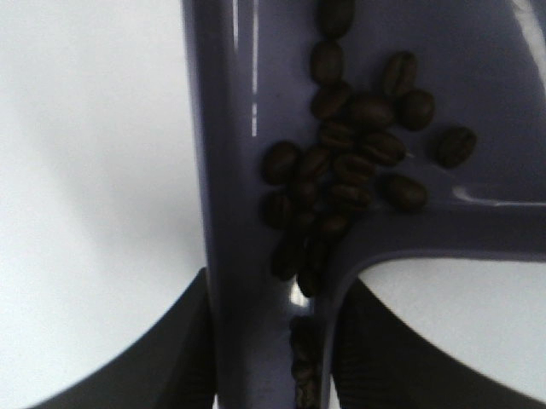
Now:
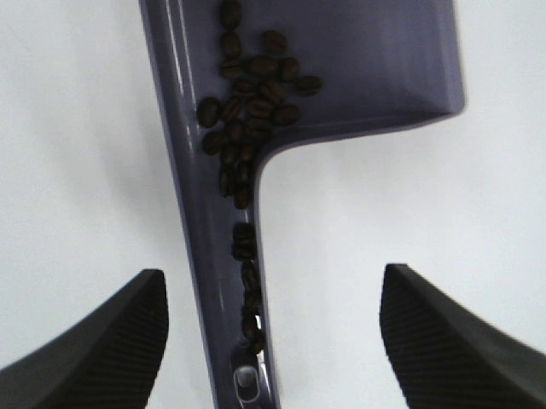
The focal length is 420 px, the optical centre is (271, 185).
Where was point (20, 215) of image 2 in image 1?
[158, 180]
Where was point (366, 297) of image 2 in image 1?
out of view
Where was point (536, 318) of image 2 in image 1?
out of view
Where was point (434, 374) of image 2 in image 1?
on the gripper
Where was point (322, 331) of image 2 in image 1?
out of view
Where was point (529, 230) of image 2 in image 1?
out of view
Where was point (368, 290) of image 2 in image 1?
out of view
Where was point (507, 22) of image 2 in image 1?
out of view
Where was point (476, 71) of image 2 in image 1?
out of view
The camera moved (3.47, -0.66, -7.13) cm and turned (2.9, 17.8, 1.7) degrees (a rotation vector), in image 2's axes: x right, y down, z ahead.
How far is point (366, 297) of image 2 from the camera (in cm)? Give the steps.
Same point in image 1: out of view, so can't triangulate
Depth ≈ 23.9 cm
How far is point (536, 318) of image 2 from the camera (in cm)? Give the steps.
Same point in image 1: out of view, so can't triangulate
Depth ≈ 25.9 cm
